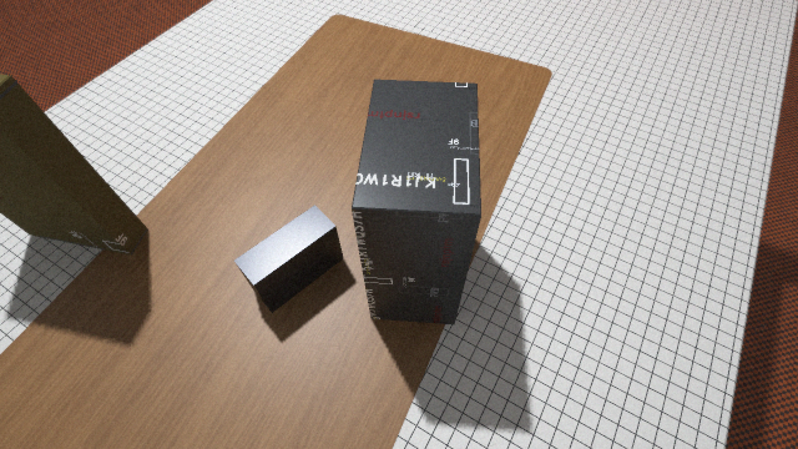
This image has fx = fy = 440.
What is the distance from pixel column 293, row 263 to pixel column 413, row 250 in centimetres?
12.5

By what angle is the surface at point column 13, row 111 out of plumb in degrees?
0

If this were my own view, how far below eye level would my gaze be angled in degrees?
56

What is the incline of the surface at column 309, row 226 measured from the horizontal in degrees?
0

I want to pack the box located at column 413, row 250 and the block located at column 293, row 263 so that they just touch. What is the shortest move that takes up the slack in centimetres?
3.2

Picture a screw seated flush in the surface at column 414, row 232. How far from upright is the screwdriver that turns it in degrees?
90

